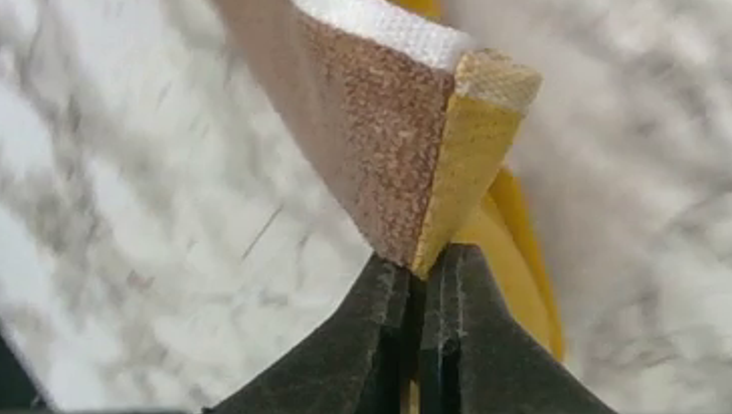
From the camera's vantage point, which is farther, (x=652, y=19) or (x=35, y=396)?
(x=35, y=396)

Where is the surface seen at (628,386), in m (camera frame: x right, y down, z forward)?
(0.097, 0.066, 0.317)

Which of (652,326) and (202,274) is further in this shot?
(202,274)

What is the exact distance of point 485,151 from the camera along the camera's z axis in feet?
0.44

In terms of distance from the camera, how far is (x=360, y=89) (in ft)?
0.42

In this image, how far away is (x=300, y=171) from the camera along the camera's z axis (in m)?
0.38

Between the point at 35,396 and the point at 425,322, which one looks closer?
the point at 425,322

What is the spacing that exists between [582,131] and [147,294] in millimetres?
211

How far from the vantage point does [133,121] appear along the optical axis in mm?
418

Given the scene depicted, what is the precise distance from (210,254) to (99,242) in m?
0.06

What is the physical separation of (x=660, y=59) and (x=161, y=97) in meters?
0.23

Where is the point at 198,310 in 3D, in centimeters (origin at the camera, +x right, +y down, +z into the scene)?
(-7.3, 4.5, 40.1)

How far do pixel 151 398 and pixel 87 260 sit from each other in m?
0.07

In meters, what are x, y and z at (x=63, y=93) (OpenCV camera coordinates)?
(-0.144, -0.056, 0.437)

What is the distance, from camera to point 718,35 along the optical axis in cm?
30.3

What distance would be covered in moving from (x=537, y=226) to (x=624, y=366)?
0.201 ft

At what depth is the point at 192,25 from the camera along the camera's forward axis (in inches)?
15.93

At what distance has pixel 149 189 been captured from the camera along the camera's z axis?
41.3 cm

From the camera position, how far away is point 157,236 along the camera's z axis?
411 millimetres

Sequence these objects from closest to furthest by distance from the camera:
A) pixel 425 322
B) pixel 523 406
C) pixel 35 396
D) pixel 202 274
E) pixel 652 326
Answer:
pixel 523 406, pixel 425 322, pixel 652 326, pixel 202 274, pixel 35 396

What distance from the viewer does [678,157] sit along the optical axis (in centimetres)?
30.9

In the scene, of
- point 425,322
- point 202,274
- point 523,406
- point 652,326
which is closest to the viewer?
point 523,406

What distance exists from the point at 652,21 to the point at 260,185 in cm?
17.9
